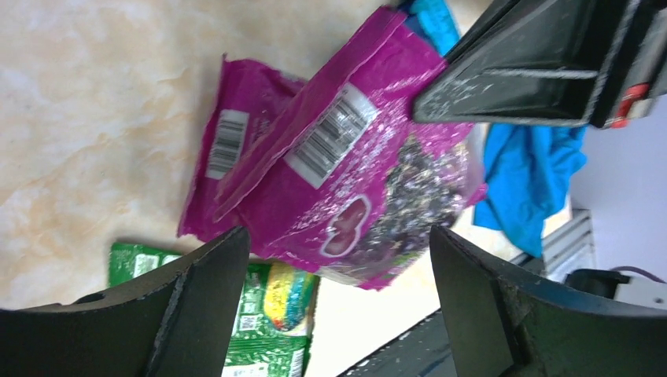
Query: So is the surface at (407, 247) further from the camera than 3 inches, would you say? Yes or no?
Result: yes
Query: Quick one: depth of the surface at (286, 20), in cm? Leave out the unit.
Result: 31.6
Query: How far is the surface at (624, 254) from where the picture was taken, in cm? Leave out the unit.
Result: 65.0
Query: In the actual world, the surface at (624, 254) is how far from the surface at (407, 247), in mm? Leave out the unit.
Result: 685
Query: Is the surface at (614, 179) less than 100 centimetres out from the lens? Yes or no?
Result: yes
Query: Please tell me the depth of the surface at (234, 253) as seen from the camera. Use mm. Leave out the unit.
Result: 125
